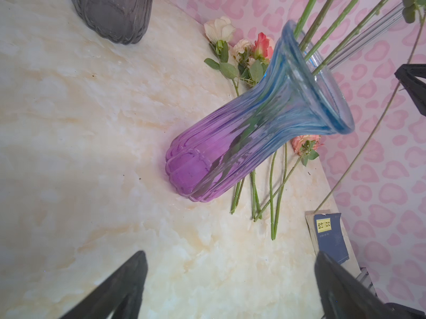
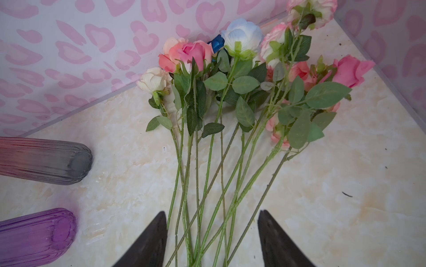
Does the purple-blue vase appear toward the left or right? left
